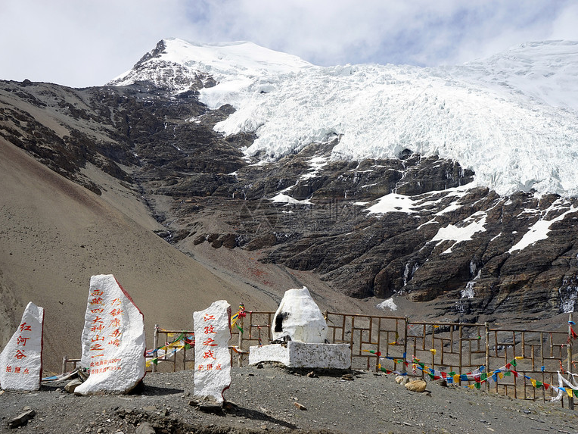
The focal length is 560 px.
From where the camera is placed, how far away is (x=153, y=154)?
7970 centimetres

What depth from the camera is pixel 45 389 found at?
10.1 meters

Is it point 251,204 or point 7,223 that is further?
point 251,204

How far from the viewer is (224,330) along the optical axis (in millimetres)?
8439

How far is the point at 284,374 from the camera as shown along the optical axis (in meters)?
11.8

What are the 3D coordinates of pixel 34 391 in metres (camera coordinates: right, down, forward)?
(-4.49, 3.08, 9.87)

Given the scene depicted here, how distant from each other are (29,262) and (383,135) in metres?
52.1

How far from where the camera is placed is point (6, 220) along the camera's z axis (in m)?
31.6

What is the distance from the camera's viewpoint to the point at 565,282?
48110mm

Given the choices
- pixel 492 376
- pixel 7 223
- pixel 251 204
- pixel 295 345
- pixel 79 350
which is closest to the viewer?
pixel 295 345

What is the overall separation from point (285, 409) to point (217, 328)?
6.28 ft

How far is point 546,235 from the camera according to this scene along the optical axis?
175 ft

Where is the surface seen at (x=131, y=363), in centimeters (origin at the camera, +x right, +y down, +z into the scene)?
(-250, 232, 885)

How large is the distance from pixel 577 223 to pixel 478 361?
23576 mm

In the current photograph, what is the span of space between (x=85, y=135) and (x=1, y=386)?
2617 inches

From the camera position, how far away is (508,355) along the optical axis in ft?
121

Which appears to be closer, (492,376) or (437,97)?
(492,376)

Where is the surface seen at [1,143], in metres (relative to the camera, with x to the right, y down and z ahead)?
(-21.53, -5.49, 41.92)

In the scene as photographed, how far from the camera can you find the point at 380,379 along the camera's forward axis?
13.4 m

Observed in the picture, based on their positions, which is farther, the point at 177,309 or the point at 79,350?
the point at 177,309

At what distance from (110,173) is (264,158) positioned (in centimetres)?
2229

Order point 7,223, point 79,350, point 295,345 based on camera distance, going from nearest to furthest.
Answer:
point 295,345
point 79,350
point 7,223

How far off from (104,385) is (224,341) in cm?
208
